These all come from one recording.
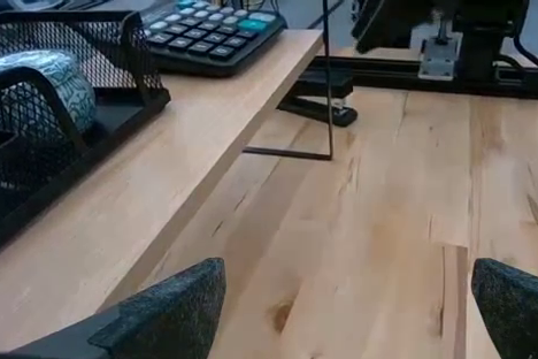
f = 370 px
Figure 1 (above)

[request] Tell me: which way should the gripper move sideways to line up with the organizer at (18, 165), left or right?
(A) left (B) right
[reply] A
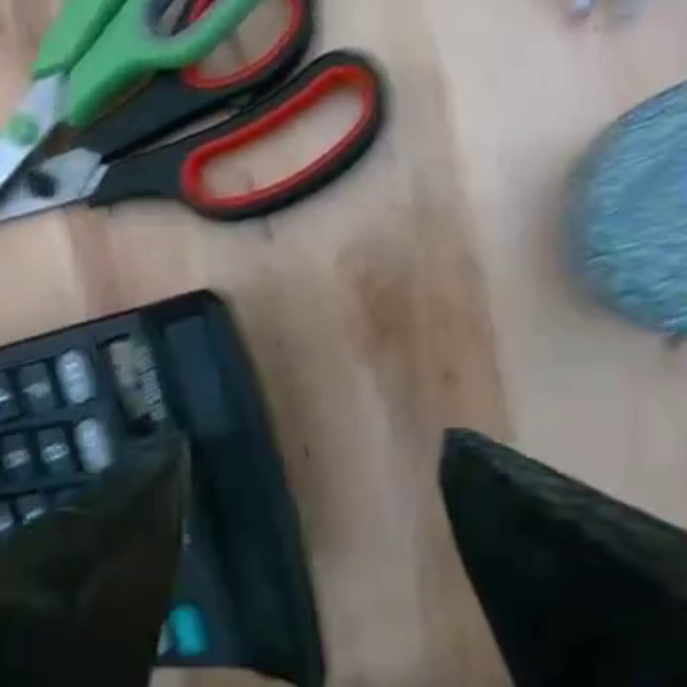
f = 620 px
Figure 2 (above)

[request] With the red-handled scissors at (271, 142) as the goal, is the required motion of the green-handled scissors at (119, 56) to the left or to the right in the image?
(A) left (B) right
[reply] B
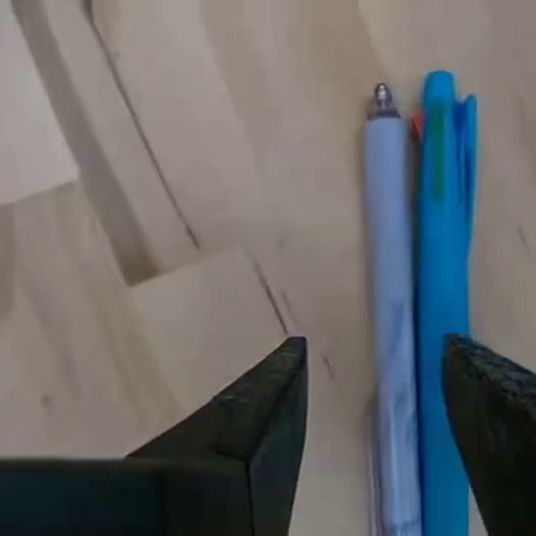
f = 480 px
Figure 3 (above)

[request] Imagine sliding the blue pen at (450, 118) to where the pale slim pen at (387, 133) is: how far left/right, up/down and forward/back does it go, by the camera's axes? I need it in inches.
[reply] Left 0.7 inches / down 0.2 inches / back 0.1 inches.
